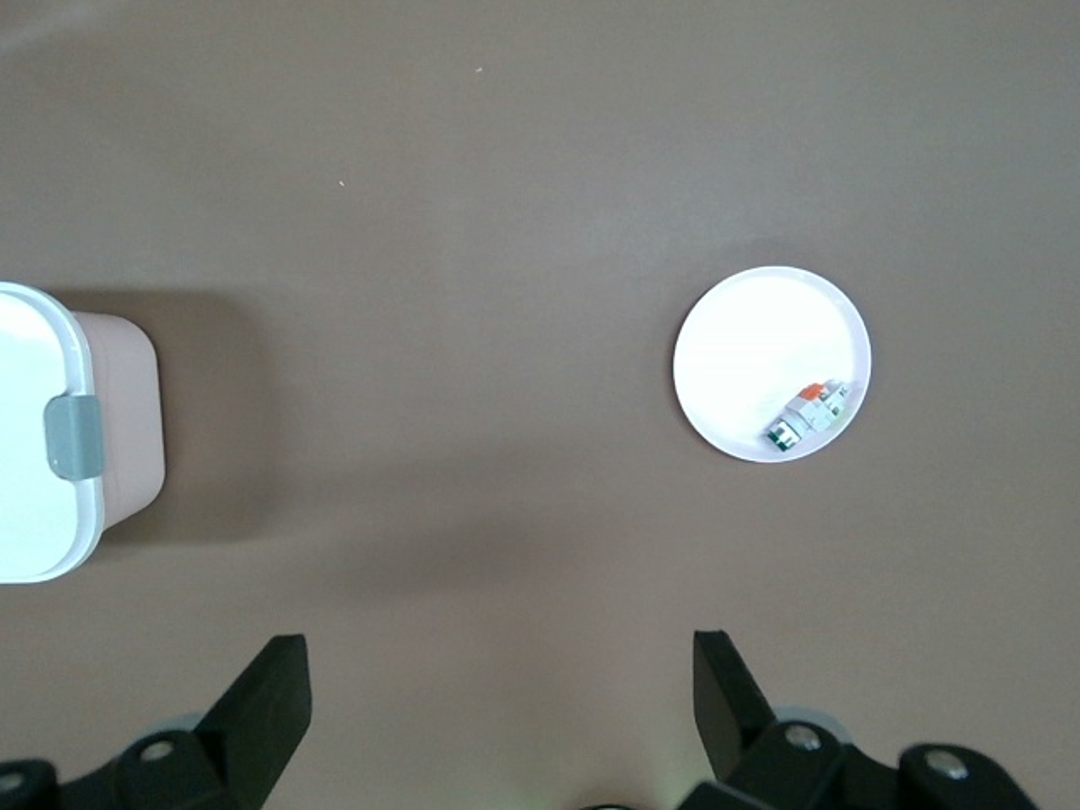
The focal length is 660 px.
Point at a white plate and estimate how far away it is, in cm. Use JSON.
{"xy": [773, 329], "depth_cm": 62.2}
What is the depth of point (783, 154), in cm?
60.6
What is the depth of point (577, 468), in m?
0.65
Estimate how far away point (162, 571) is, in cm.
67.5
